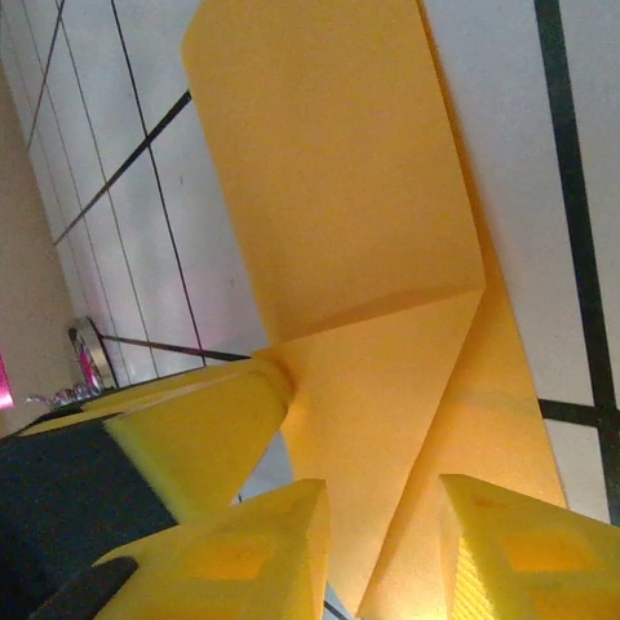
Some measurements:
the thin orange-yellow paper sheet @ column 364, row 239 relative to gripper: 0.3 centimeters to the left, 3.4 centimeters up and 5.0 centimeters forward.
